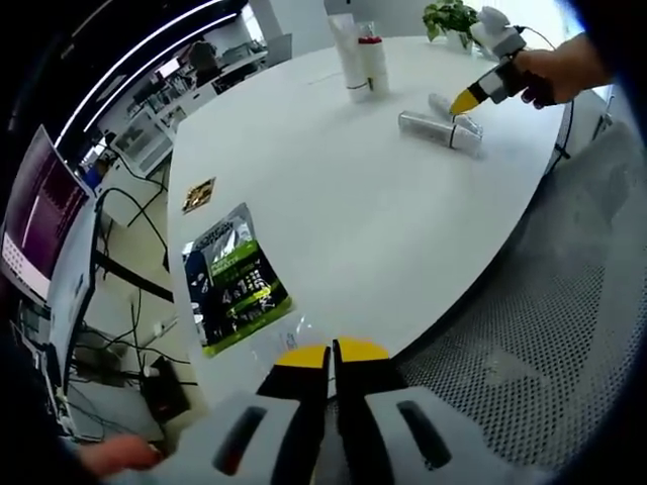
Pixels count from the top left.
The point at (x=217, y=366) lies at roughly 17.0 centimeters from the camera.
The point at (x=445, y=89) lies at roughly 33.2 centimeters from the camera.
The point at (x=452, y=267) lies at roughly 16.8 centimeters from the camera.
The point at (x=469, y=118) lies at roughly 22.3 centimeters from the camera.
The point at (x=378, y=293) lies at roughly 17.5 centimeters from the camera.
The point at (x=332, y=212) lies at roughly 22.7 centimeters from the camera.
